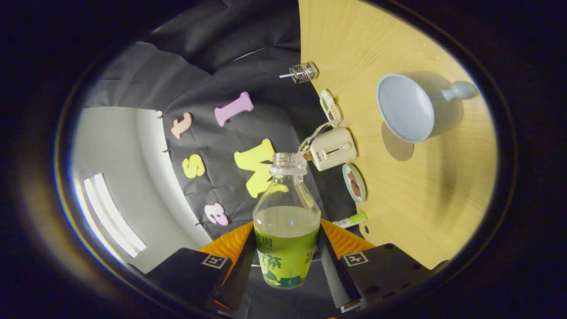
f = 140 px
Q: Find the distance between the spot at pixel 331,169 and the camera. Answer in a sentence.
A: From where the picture was taken, the spot at pixel 331,169 is about 79 cm away.
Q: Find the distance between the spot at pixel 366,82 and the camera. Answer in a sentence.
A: From where the picture was taken, the spot at pixel 366,82 is about 27 cm away.
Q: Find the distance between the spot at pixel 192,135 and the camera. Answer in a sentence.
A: From where the picture was taken, the spot at pixel 192,135 is about 94 cm away.
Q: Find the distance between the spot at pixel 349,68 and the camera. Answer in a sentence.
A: From where the picture was taken, the spot at pixel 349,68 is about 30 cm away.
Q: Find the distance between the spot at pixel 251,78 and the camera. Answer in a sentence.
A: From where the picture was taken, the spot at pixel 251,78 is about 76 cm away.
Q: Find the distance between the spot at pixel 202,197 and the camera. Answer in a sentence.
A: From where the picture was taken, the spot at pixel 202,197 is about 104 cm away.
